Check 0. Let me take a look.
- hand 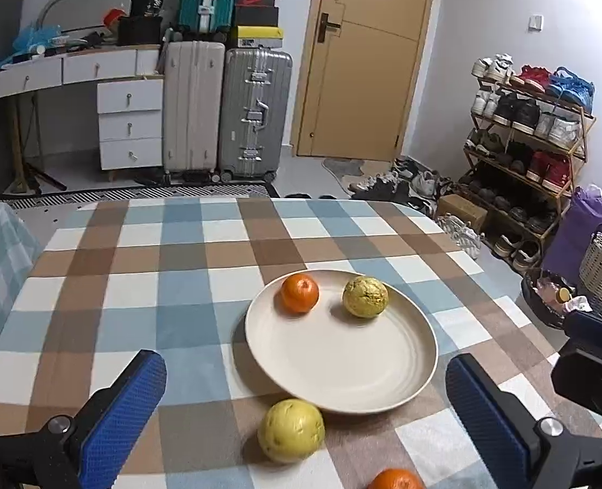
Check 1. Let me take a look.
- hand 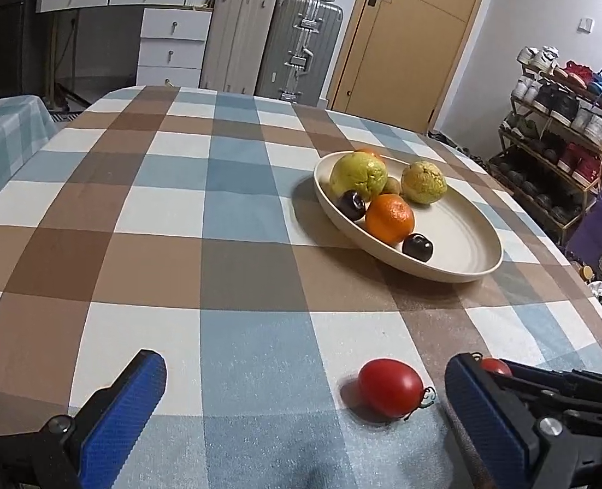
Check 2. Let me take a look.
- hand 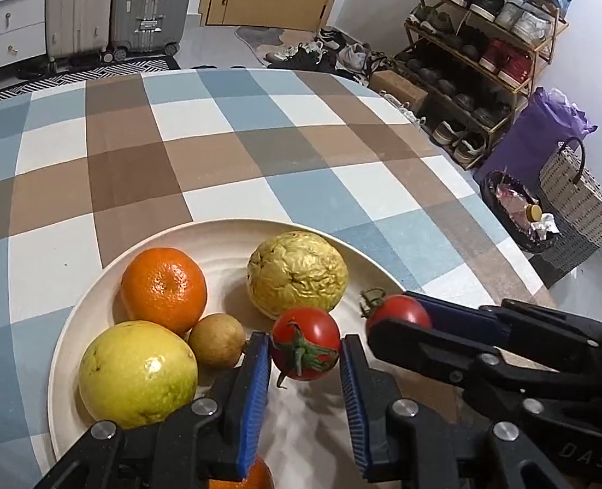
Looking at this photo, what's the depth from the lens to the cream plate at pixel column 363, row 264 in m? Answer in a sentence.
By my estimate, the cream plate at pixel column 363, row 264 is 0.24 metres from the camera.
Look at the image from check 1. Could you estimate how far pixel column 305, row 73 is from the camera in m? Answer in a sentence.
The camera sees pixel column 305, row 73 at a depth of 1.95 metres.
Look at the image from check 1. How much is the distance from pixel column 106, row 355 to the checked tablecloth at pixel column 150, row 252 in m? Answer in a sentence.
Measured in 3D, the distance from pixel column 106, row 355 to the checked tablecloth at pixel column 150, row 252 is 0.10 metres.
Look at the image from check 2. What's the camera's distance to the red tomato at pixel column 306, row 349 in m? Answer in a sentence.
The estimated depth of the red tomato at pixel column 306, row 349 from the camera is 0.12 metres.
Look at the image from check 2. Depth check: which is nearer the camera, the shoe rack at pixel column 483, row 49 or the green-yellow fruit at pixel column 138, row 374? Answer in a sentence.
When the shoe rack at pixel column 483, row 49 and the green-yellow fruit at pixel column 138, row 374 are compared by distance to the camera, the closer is the green-yellow fruit.
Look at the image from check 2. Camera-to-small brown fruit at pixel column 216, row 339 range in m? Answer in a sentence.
The camera sees the small brown fruit at pixel column 216, row 339 at a depth of 0.17 metres.
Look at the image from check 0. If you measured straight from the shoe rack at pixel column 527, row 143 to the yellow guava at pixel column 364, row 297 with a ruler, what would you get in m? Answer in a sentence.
The distance from the shoe rack at pixel column 527, row 143 to the yellow guava at pixel column 364, row 297 is 2.01 metres.
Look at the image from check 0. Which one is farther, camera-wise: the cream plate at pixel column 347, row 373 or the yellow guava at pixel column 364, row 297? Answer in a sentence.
Measured from the camera, the farther of the cream plate at pixel column 347, row 373 and the yellow guava at pixel column 364, row 297 is the yellow guava.
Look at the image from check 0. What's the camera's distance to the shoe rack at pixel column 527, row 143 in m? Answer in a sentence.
The shoe rack at pixel column 527, row 143 sits 1.73 metres from the camera.
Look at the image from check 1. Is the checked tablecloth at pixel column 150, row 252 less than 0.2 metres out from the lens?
No.
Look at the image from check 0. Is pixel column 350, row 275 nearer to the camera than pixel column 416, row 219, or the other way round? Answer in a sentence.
In the comparison between pixel column 416, row 219 and pixel column 350, row 275, the closer to the camera is pixel column 350, row 275.
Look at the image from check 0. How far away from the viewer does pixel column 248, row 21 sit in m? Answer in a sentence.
The picture puts pixel column 248, row 21 at a depth of 1.77 metres.
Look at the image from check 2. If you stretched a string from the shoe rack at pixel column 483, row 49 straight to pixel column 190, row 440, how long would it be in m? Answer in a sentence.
A straight line from the shoe rack at pixel column 483, row 49 to pixel column 190, row 440 would be 2.01 metres long.
